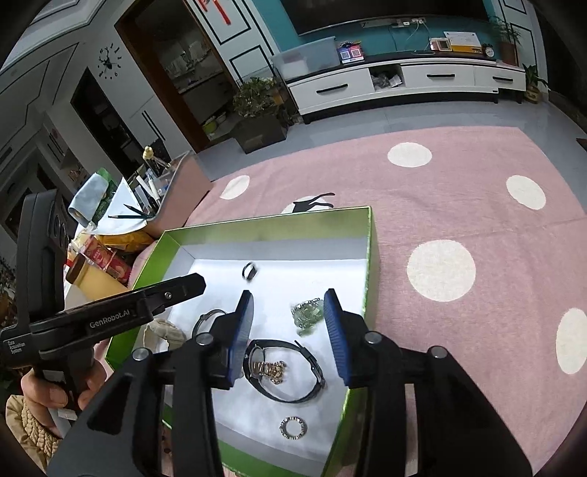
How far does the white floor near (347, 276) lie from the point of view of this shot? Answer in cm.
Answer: 21.7 centimetres.
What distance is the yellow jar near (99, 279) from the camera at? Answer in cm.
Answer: 30.1 centimetres.
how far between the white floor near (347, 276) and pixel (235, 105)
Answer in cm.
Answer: 190.4 centimetres.
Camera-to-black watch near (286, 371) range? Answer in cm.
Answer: 17.8 centimetres.
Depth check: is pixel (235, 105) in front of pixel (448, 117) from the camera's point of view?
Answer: No.
